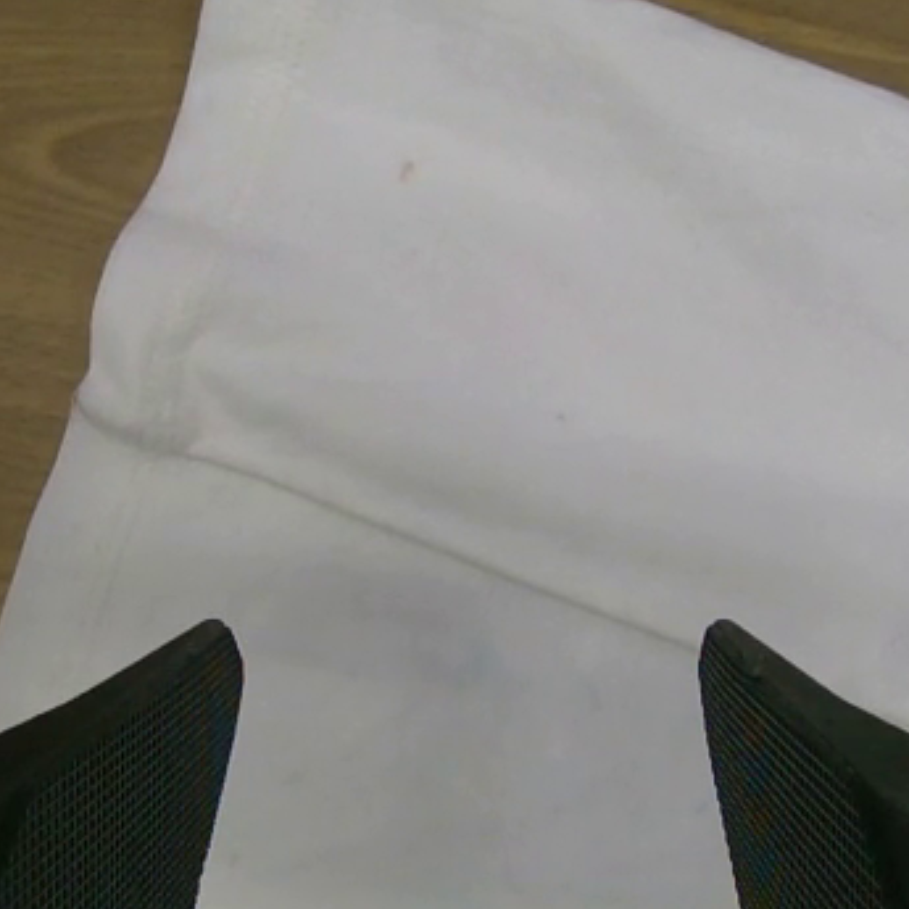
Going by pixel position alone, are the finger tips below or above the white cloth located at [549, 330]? below
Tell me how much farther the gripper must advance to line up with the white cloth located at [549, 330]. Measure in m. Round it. 0.09 meters
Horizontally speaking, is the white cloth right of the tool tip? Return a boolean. true
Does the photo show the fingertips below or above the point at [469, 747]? above
